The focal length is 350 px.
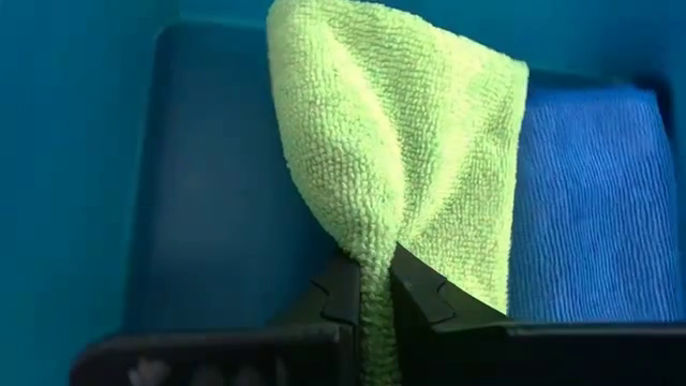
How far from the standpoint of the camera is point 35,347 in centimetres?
9.1

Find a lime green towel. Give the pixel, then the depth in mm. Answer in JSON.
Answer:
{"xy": [397, 140], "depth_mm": 110}

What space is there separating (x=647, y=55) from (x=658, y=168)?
49 millimetres

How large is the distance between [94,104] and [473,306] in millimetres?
121

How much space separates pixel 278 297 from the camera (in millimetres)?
135

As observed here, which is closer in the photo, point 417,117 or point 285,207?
point 417,117

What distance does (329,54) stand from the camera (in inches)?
4.14

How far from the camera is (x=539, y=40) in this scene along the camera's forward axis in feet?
0.48

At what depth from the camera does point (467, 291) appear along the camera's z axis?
11.2cm

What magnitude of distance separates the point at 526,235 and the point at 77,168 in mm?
156

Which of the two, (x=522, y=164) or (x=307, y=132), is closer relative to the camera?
(x=307, y=132)

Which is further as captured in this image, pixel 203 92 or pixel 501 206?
pixel 203 92

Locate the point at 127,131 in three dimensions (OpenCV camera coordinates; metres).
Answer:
(-0.079, -0.022, 0.127)

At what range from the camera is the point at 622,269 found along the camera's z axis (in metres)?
0.14

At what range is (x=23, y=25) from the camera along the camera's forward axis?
0.08m

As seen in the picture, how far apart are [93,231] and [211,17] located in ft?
0.30

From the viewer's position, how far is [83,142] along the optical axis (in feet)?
0.34

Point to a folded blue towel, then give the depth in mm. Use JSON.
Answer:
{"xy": [584, 204], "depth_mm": 139}

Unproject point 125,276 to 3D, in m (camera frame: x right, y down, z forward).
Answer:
(-0.081, 0.031, 0.129)
